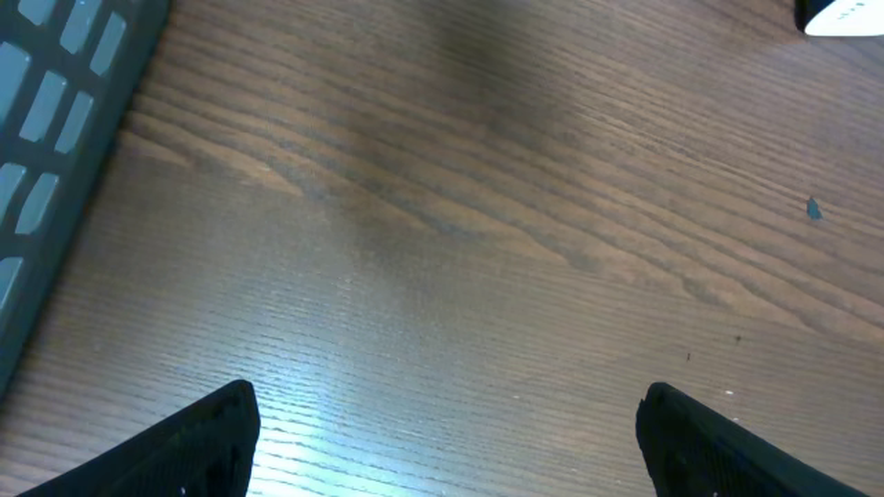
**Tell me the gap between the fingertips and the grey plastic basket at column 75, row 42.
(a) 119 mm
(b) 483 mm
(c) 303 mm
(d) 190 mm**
(d) 190 mm

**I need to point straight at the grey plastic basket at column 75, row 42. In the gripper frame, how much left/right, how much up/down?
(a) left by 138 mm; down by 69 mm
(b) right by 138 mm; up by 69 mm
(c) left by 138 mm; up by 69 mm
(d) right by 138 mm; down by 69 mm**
(c) left by 138 mm; up by 69 mm

